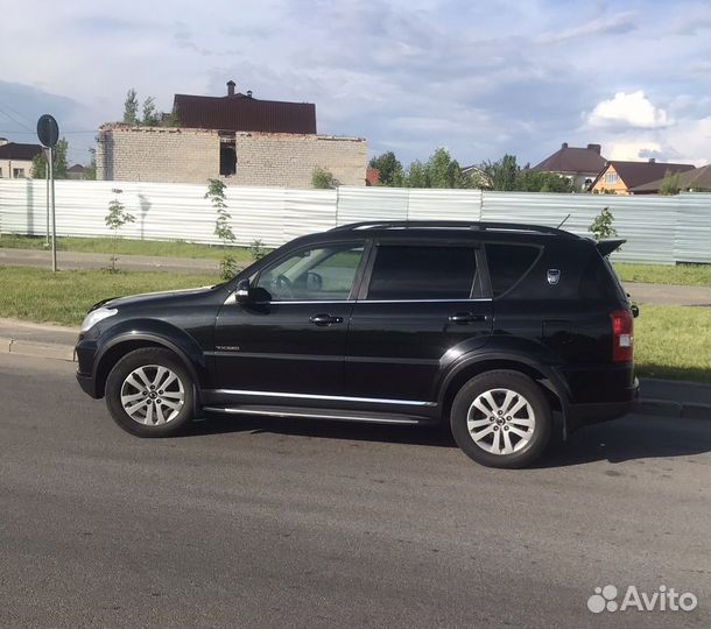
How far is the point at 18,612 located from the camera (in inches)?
123

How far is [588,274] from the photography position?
5.24 metres

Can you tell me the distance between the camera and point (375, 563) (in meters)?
3.72

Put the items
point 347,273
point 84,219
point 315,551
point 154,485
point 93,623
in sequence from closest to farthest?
point 93,623
point 315,551
point 154,485
point 347,273
point 84,219

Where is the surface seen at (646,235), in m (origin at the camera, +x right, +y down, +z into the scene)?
(8.74, -2.36, 20.97)

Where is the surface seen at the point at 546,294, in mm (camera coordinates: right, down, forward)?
(1428, -153, 5230)

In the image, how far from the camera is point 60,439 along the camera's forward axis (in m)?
5.64

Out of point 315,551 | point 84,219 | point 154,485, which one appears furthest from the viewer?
point 84,219

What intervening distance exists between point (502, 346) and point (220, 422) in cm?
267

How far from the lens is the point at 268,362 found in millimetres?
5441

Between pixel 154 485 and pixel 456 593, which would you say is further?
pixel 154 485

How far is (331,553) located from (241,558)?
19.1 inches

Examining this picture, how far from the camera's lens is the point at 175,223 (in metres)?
23.7

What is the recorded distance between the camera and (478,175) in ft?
177

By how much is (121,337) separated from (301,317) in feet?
4.85

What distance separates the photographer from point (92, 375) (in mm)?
5770

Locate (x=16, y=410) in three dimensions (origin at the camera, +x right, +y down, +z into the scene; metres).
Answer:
(-3.13, 0.89, 6.44)

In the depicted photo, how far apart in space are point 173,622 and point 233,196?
21026 millimetres

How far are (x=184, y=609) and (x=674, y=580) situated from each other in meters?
2.49

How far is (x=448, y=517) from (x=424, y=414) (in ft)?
3.49

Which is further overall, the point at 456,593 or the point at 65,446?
the point at 65,446

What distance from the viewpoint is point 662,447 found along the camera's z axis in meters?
5.96

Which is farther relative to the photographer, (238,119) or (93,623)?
(238,119)
